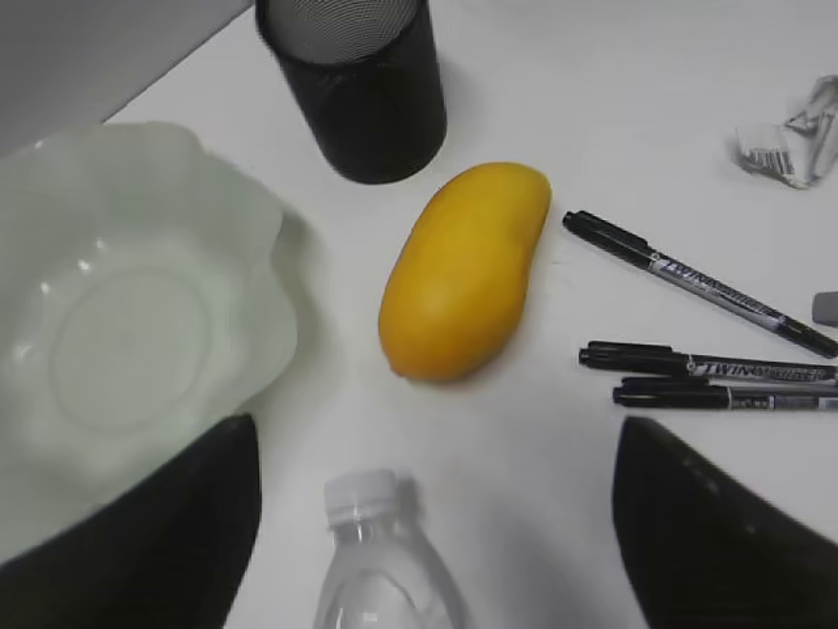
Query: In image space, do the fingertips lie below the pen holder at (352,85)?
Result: yes
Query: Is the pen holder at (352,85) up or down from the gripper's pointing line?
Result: up
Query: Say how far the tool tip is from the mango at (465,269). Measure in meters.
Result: 0.170 m
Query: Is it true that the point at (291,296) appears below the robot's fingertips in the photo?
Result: no
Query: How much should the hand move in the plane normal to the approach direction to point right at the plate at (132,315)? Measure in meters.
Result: left: 0.164 m, down: 0.066 m
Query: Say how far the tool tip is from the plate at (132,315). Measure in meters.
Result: 0.293 m
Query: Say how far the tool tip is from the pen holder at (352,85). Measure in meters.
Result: 0.216 m
